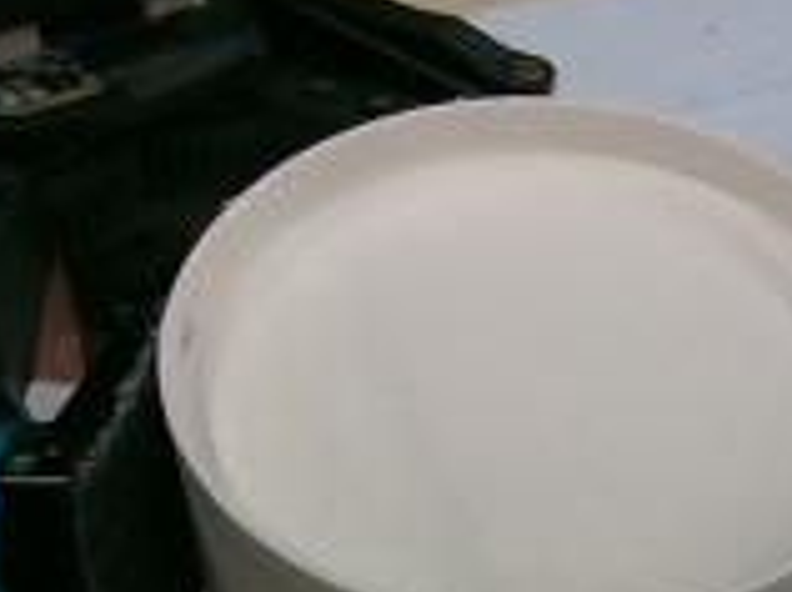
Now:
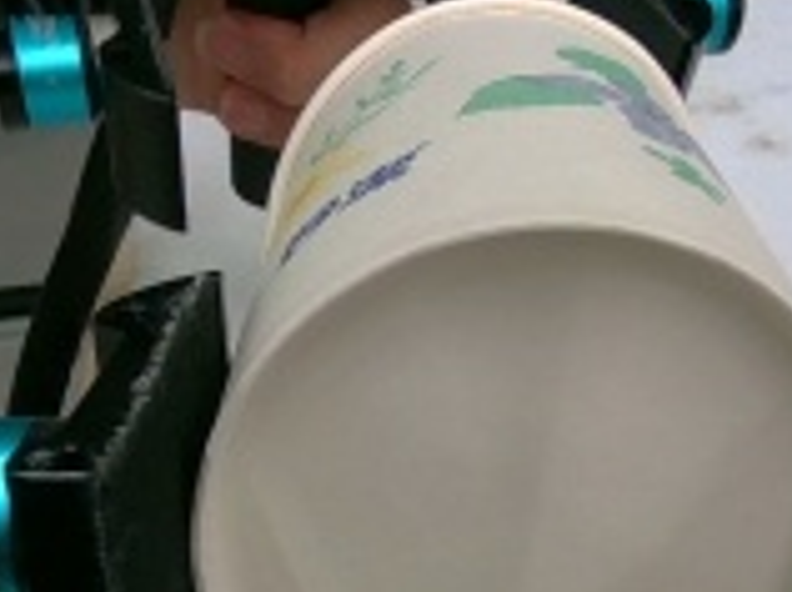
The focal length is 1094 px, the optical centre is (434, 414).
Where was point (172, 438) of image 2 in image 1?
on the gripper
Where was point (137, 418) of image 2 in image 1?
on the gripper
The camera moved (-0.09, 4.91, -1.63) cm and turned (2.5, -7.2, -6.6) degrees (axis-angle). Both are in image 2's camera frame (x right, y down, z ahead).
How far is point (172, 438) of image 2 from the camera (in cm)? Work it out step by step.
Same point in image 1: it moves with the camera, so can't triangulate
Depth by eye ~ 8.4 cm
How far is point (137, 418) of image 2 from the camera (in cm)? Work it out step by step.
Same point in image 1: it moves with the camera, so can't triangulate
Depth by eye ~ 7.8 cm
